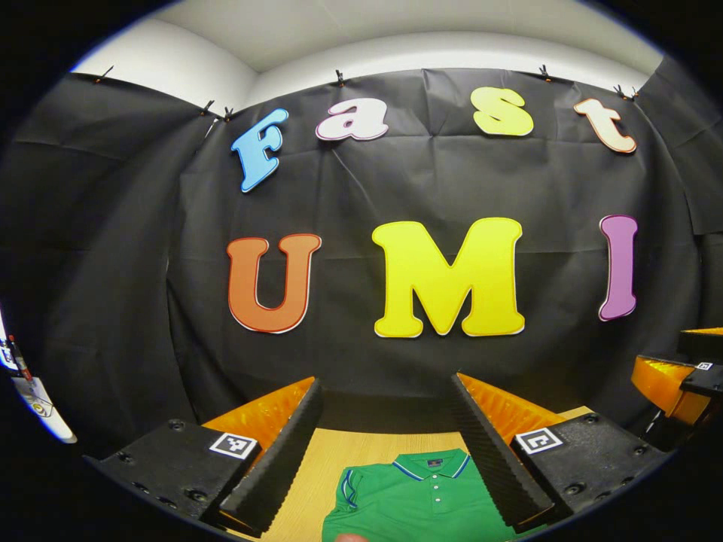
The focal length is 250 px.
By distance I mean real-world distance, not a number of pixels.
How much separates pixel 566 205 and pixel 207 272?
0.97 m

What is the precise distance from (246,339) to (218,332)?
0.11 metres

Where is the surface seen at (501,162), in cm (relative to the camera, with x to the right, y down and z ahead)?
(31.7, -29.4, 44.4)

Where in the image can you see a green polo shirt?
[412,501]

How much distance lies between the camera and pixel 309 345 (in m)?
0.52

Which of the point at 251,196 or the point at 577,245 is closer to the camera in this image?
the point at 577,245

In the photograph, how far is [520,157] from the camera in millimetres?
431

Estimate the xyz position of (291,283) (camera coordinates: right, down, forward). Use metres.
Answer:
(-0.165, 0.032, 0.544)

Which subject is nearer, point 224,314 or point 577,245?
point 577,245

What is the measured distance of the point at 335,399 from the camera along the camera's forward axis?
19.55 inches

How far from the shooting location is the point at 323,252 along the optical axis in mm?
534

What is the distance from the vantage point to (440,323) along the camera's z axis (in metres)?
0.46

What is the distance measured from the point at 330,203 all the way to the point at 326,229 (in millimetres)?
71

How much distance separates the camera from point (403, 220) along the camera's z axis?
493mm

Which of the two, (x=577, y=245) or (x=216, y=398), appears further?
(x=216, y=398)

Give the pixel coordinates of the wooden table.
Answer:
(325, 460)

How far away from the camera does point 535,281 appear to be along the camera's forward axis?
1.378 feet

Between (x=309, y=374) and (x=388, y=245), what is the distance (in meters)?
0.38

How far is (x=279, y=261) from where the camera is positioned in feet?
1.84
